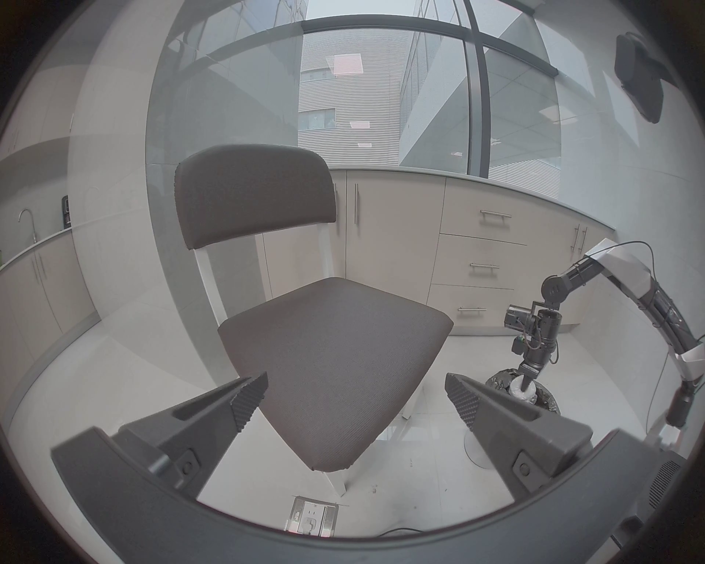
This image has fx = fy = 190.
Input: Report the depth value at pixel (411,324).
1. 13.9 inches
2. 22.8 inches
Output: 1. 13.9 inches
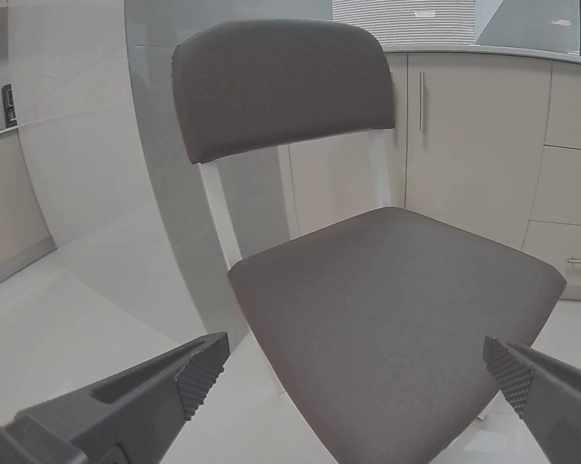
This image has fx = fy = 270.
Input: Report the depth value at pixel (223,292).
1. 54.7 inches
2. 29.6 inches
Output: 2. 29.6 inches
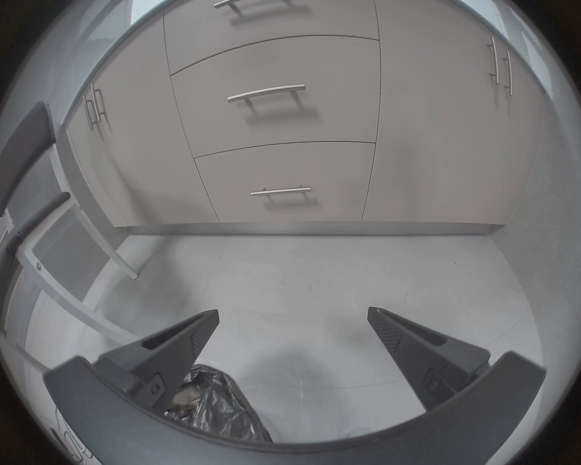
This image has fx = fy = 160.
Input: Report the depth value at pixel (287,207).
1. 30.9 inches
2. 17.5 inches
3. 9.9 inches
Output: 2. 17.5 inches
